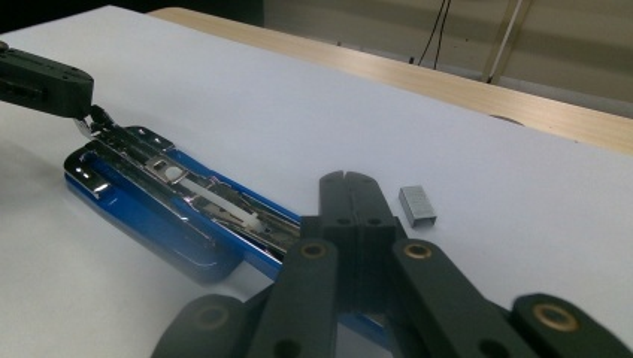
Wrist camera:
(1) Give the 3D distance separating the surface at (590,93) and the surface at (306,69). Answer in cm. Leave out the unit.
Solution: 127.7
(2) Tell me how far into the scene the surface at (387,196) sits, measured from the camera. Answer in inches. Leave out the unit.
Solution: 7.5
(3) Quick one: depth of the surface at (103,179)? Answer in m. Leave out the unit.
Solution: 0.179
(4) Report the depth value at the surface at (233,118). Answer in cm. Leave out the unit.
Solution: 25.2
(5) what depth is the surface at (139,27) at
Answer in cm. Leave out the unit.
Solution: 40.4
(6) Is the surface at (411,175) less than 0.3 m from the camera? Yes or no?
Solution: yes
